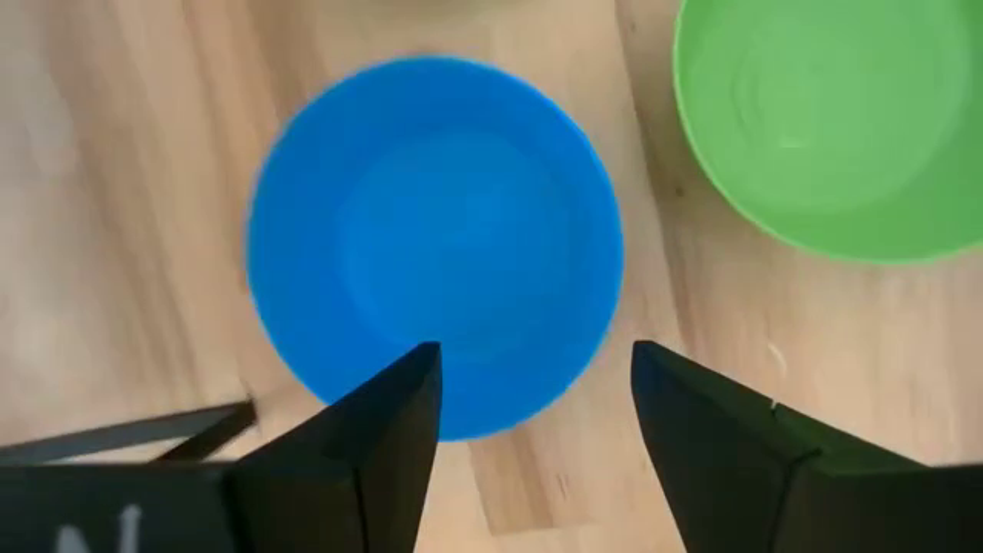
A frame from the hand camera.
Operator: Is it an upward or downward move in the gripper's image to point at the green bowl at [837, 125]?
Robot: up
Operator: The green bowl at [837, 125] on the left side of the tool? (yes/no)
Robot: no
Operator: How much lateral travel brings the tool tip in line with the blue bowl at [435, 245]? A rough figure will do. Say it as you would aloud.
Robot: thirty-four millimetres left
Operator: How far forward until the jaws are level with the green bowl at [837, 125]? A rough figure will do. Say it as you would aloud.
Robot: eighty-eight millimetres
